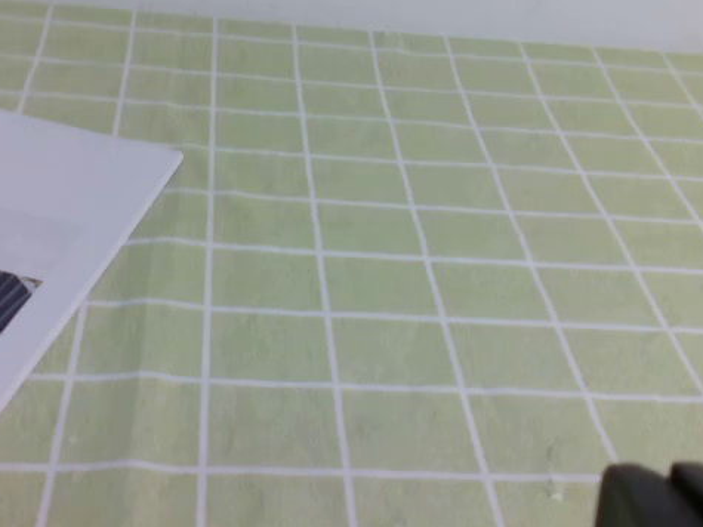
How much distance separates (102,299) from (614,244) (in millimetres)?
238

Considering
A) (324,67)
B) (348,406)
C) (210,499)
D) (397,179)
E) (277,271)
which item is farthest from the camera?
(324,67)

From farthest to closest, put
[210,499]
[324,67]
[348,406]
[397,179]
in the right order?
[324,67], [397,179], [348,406], [210,499]

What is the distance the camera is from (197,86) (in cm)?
48.7

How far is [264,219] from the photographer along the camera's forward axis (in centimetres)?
40.2

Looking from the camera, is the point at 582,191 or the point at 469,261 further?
the point at 582,191

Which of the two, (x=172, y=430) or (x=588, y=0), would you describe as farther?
(x=588, y=0)

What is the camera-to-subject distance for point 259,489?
11.31 inches

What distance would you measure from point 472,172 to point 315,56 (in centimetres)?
13.3

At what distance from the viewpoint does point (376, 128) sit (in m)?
0.482

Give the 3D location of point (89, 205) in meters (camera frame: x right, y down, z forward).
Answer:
(-0.115, -0.026, 0.389)

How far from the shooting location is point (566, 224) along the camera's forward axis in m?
0.438

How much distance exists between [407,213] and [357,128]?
0.252 feet

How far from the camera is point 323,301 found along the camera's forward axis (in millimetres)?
365

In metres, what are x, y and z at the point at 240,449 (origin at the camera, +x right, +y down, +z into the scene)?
(-0.037, 0.062, 0.298)

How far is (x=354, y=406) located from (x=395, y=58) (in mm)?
286

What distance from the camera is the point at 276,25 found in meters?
0.558

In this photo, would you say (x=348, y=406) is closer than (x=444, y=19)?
Yes

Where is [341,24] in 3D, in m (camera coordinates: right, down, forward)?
(-0.007, -0.149, 0.565)

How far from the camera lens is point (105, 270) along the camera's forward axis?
0.357 meters

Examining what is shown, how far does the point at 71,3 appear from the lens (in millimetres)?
536

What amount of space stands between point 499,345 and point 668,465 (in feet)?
0.246

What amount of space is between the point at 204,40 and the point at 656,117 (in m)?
0.267
